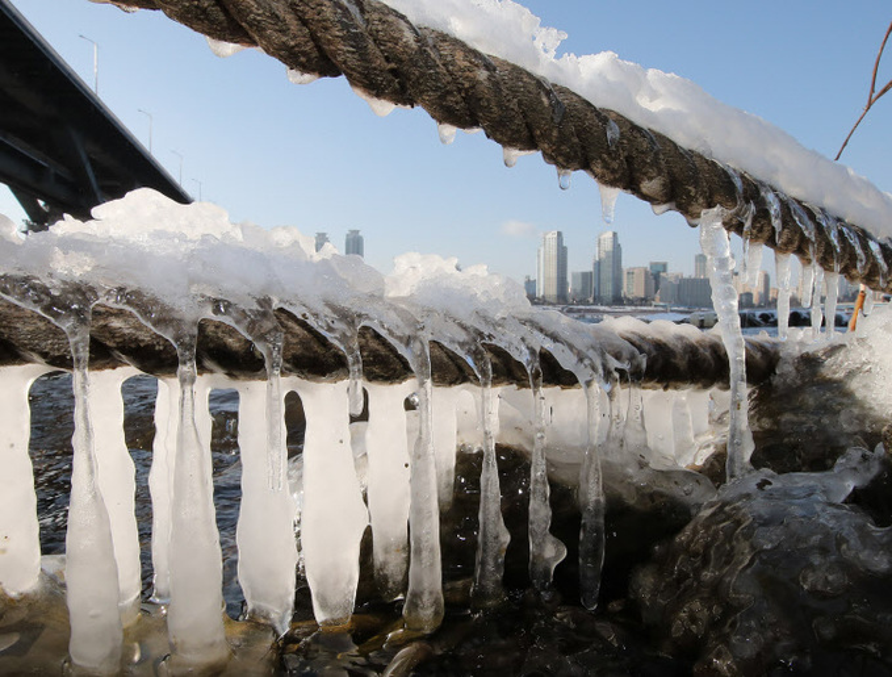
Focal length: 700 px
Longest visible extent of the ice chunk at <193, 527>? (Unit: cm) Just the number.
25.0
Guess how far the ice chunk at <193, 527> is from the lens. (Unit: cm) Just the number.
53.7
